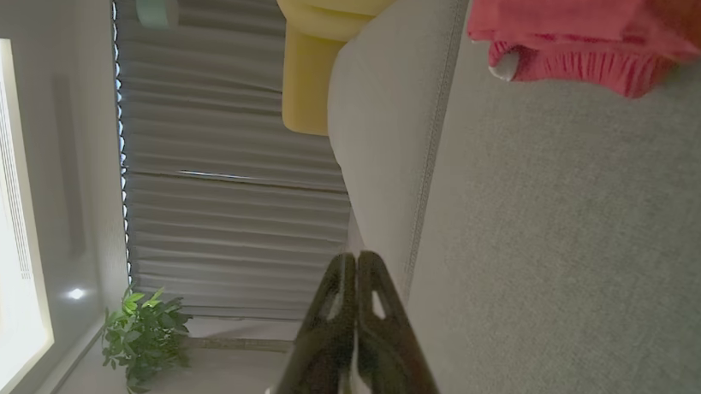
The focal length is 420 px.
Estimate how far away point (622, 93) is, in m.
0.14
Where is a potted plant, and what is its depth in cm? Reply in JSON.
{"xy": [144, 333], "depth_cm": 324.3}
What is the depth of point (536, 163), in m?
0.22
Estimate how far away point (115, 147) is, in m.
3.61
